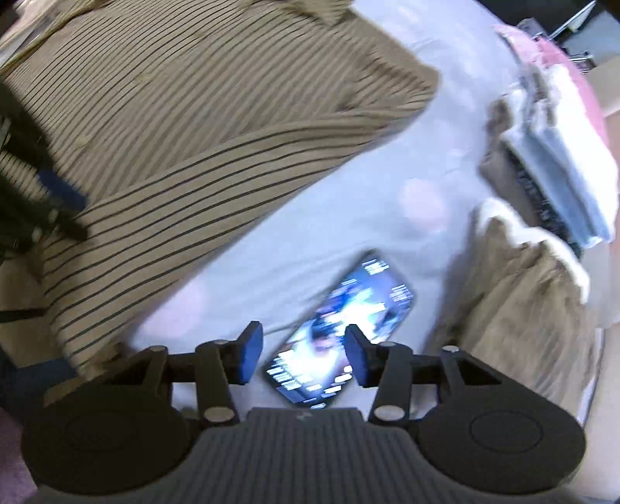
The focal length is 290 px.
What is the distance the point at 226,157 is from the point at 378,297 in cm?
20.2

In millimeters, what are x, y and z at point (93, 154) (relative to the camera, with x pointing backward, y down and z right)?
(-223, -113, -215)

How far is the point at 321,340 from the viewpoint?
26.2 centimetres

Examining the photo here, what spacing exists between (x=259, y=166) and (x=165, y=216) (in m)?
0.101

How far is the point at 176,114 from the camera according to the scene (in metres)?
0.255

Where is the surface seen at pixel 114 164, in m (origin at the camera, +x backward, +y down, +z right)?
(-0.229, -0.098, -0.187)

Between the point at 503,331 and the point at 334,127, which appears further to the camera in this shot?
the point at 334,127

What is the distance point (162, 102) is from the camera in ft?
0.831

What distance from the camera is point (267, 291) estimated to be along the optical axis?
25.8 centimetres

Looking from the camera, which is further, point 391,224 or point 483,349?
point 391,224

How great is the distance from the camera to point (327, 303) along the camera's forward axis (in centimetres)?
26.9

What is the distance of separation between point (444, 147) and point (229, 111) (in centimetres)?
29.6

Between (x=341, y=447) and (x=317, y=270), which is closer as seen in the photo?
(x=341, y=447)

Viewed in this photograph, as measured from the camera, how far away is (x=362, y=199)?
11.90 inches

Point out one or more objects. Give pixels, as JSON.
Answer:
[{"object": "phone", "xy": [341, 330]}]

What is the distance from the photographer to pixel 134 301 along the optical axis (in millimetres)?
218

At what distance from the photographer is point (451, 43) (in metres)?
0.474

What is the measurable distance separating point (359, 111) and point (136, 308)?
319 mm
